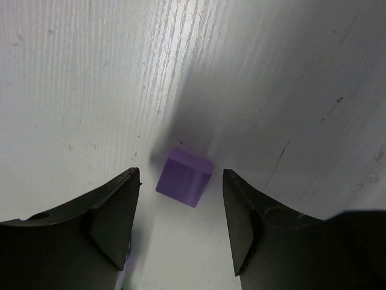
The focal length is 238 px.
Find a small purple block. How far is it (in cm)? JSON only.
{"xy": [184, 177], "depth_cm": 14.8}
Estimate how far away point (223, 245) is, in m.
0.187
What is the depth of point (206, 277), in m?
0.209
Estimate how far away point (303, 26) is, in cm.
11.4
